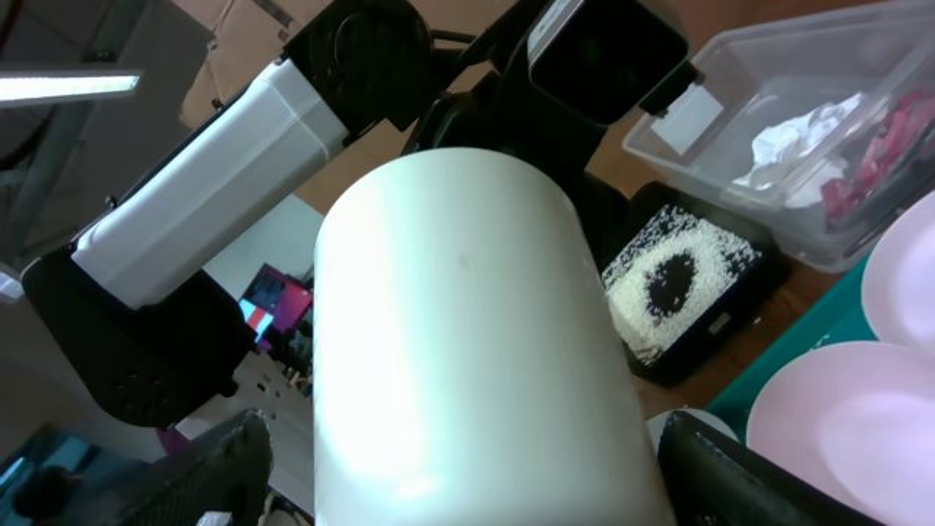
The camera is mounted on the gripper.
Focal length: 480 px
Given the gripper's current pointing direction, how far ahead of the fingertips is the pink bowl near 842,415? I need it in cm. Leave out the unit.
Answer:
17.6
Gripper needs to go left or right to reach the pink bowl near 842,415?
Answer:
right
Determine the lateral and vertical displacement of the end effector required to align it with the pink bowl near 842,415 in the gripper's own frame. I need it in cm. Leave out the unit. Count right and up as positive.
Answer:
25.5, -15.6
